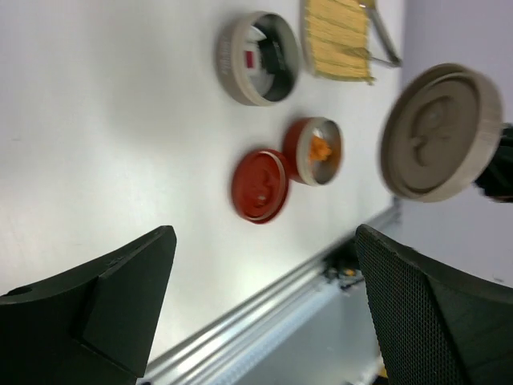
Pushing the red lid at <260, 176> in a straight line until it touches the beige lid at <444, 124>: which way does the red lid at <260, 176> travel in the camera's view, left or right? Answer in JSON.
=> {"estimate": "right"}
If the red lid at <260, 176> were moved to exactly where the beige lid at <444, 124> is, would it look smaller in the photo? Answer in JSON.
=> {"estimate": "no"}
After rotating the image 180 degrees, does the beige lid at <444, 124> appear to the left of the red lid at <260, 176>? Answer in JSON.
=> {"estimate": "yes"}
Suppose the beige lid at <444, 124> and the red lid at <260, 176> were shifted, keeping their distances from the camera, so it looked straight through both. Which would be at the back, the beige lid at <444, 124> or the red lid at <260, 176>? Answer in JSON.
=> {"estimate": "the red lid"}
